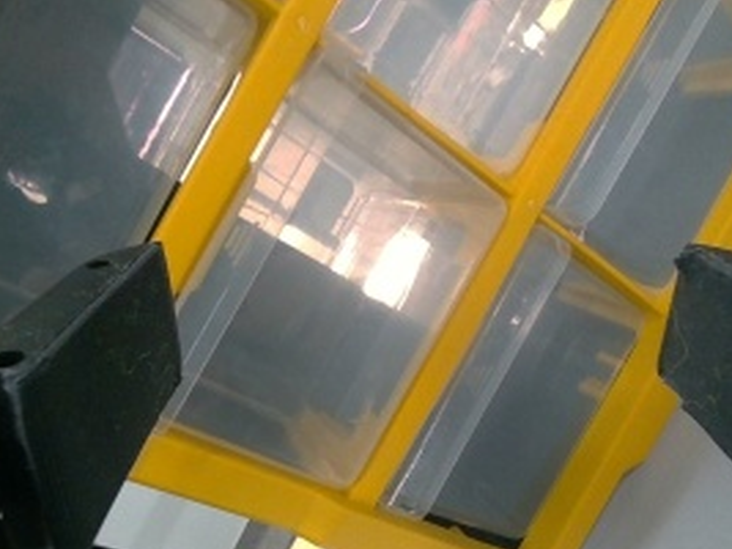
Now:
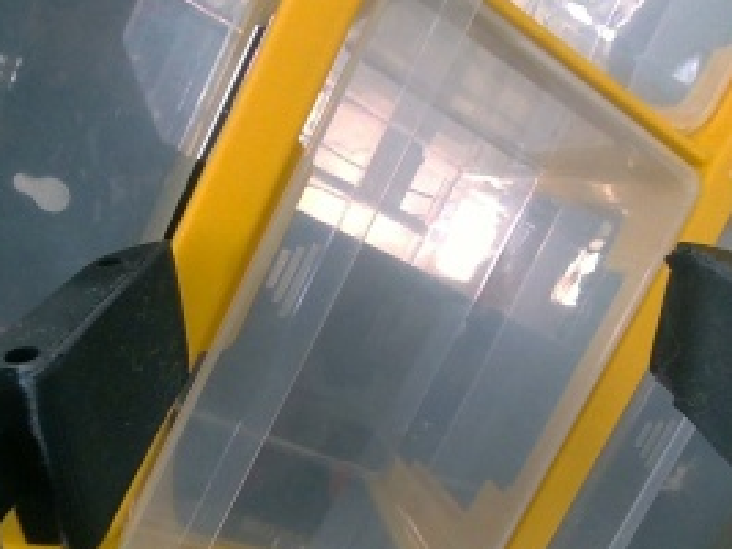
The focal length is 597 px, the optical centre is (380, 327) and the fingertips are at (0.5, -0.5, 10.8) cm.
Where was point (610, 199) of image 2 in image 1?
[458, 217]
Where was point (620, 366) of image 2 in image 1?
[456, 330]
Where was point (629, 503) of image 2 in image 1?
[463, 422]
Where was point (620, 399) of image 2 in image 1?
[458, 352]
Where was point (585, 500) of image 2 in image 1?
[432, 421]
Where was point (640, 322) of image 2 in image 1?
[469, 300]
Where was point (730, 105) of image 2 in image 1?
[530, 160]
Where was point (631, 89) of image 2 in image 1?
[469, 146]
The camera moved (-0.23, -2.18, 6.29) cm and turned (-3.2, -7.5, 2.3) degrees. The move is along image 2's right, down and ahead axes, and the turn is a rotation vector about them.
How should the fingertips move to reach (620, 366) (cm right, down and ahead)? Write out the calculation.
In image 1: (456, 330)
Lens distortion: small
With the camera's turn undone = (456, 330) rotated by (3.2, 7.5, -2.3) degrees = (537, 291)
Parallax in x = 537 - 620 = -83 px
Pixels from centre = 537 - 380 = 157 px
Depth = (focal length * move right - pixels from centre * move ahead) / parallax = (597 * (-0.23) - 157 * 6.29) / (-83) = (-137.31 - 987.53) / (-83) = -1124.84 / (-83) = 13.6 cm
Right of the camera = (x - centre x) * depth / focal length = (620 - 380) * 13.6 / 597 = 5.5 cm
Down from the camera = (y - centre y) * depth / focal length = (366 - 327) * 13.6 / 597 = 0.9 cm
From the fingertips = (right, down, depth) - fingertips = (5.5, 0.9, 13.6) - (0.5, -0.5, 10.8) = (5.0, 1.4, 2.8) cm
Between the fingers? no
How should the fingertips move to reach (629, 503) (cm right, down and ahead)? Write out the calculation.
In image 1: (463, 422)
Lens distortion: small
With the camera's turn undone = (463, 422) rotated by (3.2, 7.5, -2.3) degrees = (547, 385)
Parallax in y = 385 - 503 = -118 px
Pixels from centre = 385 - 327 = 58 px
Depth = (focal length * move down - pixels from centre * move ahead) / parallax = (597 * (-2.18) - 58 * 6.29) / (-118) = (-1301.46 - 364.82) / (-118) = -1666.28 / (-118) = 14.1 cm
Right of the camera = (x - centre x) * depth / focal length = (629 - 380) * 14.1 / 597 = 5.9 cm
Down from the camera = (y - centre y) * depth / focal length = (503 - 327) * 14.1 / 597 = 4.2 cm
From the fingertips = (right, down, depth) - fingertips = (5.9, 4.2, 14.1) - (0.5, -0.5, 10.8) = (5.4, 4.7, 3.3) cm
Between the fingers? no
